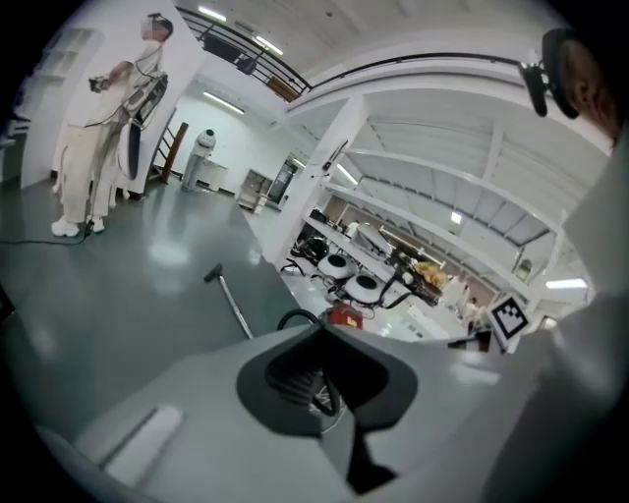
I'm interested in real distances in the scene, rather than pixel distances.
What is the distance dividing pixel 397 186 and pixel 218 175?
4520 millimetres

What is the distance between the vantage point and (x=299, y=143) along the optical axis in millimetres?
4672

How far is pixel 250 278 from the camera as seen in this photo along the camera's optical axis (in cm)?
137.8

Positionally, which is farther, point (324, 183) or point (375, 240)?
point (324, 183)

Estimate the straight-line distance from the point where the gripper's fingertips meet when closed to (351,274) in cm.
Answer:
134.8

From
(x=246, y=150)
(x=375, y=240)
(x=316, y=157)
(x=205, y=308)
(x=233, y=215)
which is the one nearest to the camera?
(x=205, y=308)

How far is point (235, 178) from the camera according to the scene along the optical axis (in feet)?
13.26

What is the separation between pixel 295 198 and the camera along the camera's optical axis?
169.7cm

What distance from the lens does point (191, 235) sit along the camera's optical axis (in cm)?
141.1

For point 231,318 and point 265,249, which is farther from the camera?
point 265,249

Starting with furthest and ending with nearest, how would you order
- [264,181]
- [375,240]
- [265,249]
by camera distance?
[264,181], [265,249], [375,240]

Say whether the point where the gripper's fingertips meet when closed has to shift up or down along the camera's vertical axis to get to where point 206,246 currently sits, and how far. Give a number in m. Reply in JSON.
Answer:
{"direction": "up", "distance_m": 0.107}

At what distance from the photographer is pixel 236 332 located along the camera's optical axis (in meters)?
0.81

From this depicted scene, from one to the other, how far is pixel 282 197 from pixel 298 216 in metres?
4.23

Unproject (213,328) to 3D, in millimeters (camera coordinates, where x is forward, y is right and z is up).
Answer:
(740, -641, -479)

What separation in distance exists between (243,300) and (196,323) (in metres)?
0.42

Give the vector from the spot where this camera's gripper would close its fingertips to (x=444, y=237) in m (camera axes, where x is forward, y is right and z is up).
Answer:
(0.620, 0.752, 0.136)

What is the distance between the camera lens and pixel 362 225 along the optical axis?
1405 millimetres

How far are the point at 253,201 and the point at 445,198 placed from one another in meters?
5.20

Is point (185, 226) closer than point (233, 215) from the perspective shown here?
Yes

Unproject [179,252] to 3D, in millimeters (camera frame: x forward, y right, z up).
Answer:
(1080, -1285, -19)

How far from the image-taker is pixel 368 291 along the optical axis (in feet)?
3.60

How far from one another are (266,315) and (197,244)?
1.11m

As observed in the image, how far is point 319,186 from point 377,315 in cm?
146.6

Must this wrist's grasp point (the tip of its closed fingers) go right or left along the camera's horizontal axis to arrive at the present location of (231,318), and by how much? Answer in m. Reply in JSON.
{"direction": "left", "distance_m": 0.600}

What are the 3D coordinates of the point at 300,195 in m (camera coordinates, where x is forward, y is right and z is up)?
(1.665, -0.208, 0.656)

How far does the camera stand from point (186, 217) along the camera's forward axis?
5.433 feet
